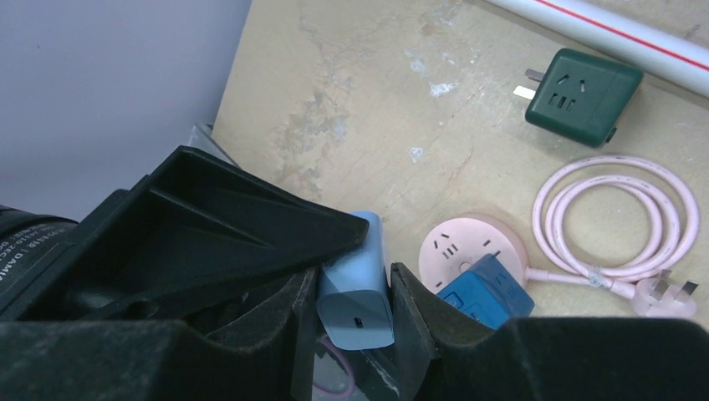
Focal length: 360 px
Before the grasp: does the green adapter fit within a 2.3 centimeters grip aperture?
no
Find the depth of the white pipe.
24.5 centimeters
